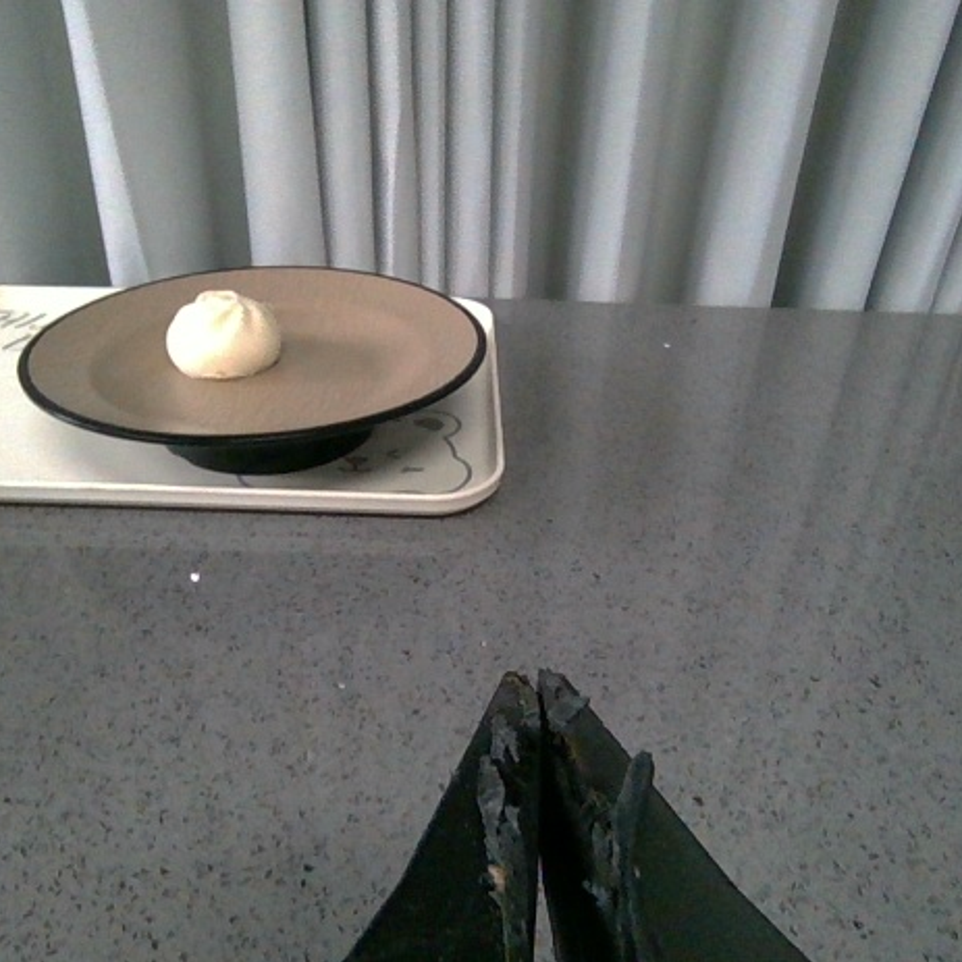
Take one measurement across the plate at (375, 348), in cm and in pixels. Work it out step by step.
Real size ≈ 21.1 cm
Edge pixels: (22, 384), (482, 357)
Size in pixels = √((482 - 22)² + (384 - 357)²) = 461 px
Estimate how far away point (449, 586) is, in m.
0.333
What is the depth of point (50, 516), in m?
0.370
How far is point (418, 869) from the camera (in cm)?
6.7
